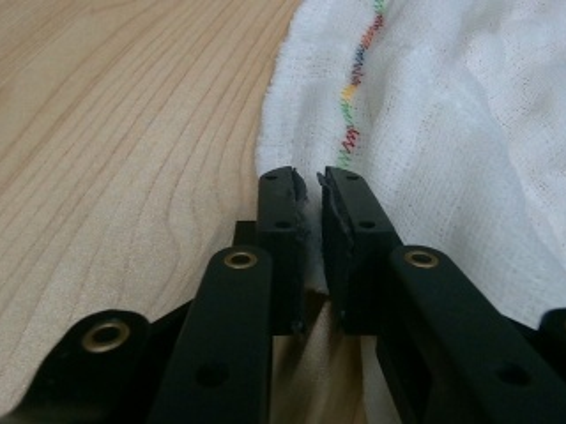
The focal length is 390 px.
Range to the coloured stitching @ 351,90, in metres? Approximately 0.124 m.
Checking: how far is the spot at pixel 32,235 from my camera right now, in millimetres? Approximately 104 mm.
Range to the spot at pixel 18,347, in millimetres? Approximately 92 mm.
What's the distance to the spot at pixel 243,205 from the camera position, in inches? Approximately 4.5 in.
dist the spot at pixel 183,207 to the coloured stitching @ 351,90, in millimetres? Approximately 65 mm.
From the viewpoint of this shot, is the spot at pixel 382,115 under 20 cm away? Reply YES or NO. YES.
